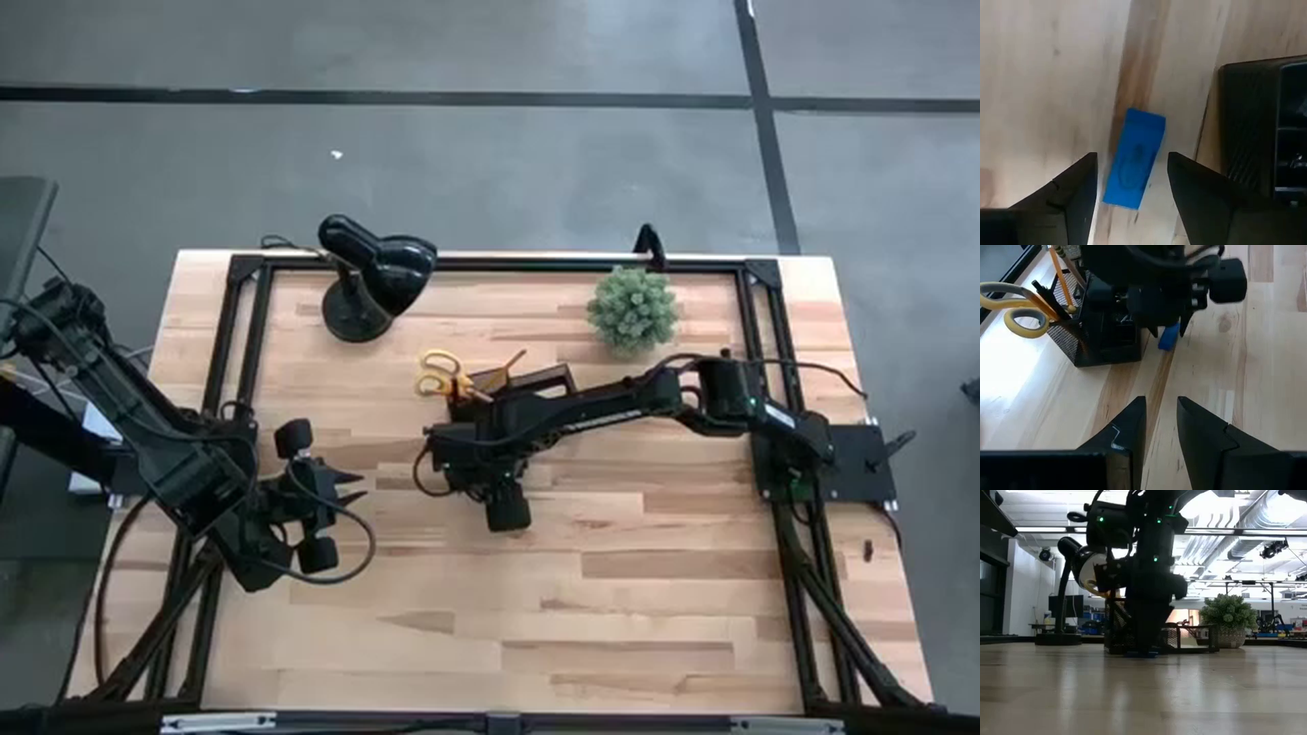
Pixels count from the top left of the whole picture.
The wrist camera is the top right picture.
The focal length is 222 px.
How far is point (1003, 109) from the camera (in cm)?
10.6
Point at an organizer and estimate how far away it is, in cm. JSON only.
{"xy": [1275, 129], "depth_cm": 7.2}
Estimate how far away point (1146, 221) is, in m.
0.12
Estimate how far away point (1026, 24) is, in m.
0.10
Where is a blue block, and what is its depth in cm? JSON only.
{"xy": [1133, 158], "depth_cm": 10.5}
